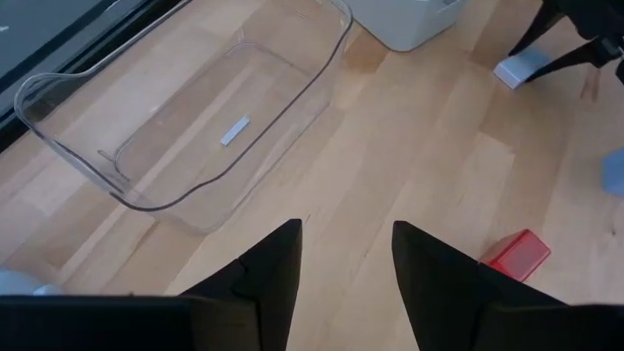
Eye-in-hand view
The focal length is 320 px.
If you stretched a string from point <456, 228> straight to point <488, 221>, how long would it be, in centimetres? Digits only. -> 3.5
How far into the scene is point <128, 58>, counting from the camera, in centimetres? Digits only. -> 40.8
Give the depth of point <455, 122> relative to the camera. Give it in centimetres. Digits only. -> 37.6
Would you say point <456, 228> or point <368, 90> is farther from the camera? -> point <368, 90>
